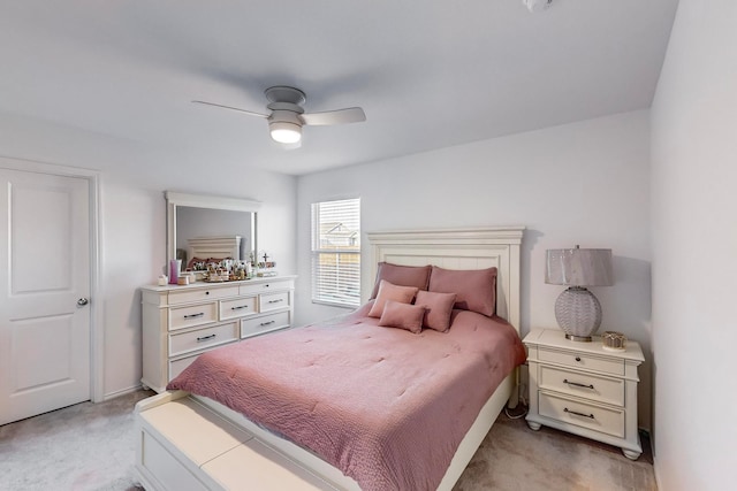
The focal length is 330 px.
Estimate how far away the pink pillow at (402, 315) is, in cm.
266.4
